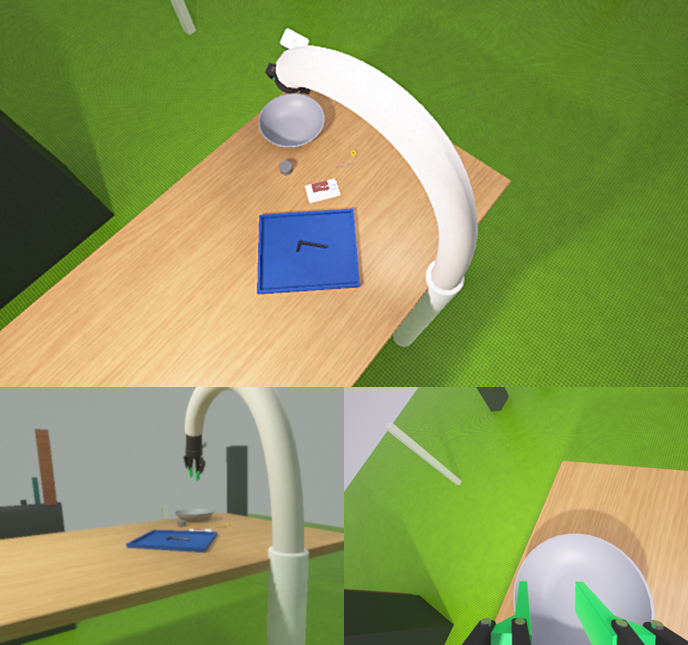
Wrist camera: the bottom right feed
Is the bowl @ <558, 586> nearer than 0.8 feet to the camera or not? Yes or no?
no

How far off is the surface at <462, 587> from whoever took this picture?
roughly 4.8 feet

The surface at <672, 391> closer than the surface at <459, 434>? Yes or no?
yes

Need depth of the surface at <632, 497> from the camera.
roughly 1.1 feet

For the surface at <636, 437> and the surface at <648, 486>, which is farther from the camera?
the surface at <636, 437>

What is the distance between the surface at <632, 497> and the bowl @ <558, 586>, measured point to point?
roughly 0.7 feet

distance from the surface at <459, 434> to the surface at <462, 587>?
roughly 6.2 feet

